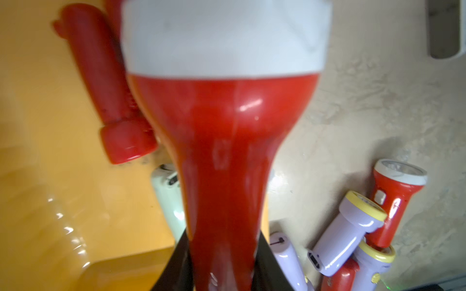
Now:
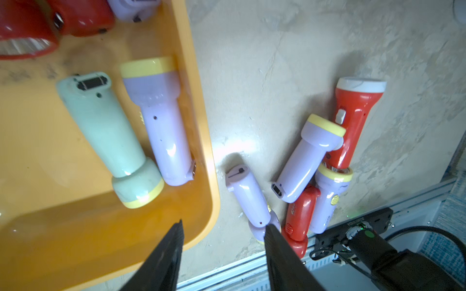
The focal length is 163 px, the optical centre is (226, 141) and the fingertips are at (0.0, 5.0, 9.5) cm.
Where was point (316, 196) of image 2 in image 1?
[355, 270]
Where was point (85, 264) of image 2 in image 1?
out of view
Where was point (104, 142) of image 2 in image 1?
[176, 221]
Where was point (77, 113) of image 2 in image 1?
[163, 200]
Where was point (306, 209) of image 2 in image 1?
[344, 283]
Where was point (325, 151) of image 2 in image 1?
[364, 231]
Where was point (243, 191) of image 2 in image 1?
[283, 261]
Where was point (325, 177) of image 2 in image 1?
[365, 253]
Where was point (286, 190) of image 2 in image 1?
[324, 263]
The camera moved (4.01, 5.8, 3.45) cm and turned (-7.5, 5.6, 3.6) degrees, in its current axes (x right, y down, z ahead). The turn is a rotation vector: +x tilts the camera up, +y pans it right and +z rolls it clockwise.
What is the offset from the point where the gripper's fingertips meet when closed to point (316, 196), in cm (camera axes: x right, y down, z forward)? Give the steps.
Same point in image 1: (355, 270)
Lens distortion: small, but non-square pixels can throw off triangulation
Depth by eye ≈ 25.9 cm
Right of the camera ≈ 14.4 cm
Down from the camera ≈ 8.1 cm
From the fingertips = (right, down, depth) - fingertips = (14.4, 8.1, 25.9) - (0.0, 5.0, 9.5) = (14.4, 3.1, 16.4) cm
Is that point where the fingertips would close? no
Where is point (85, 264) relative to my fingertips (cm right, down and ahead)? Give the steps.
Same point in image 1: out of view, so can't triangulate
Depth by eye ≈ 16.7 cm
Right of the camera ≈ -14.5 cm
Down from the camera ≈ 11.8 cm
From the fingertips = (right, down, depth) - fingertips = (-14.5, 11.8, 16.7) - (0.0, 5.0, 9.5) = (-14.5, 6.8, 7.2) cm
Is that point where the fingertips would close? no
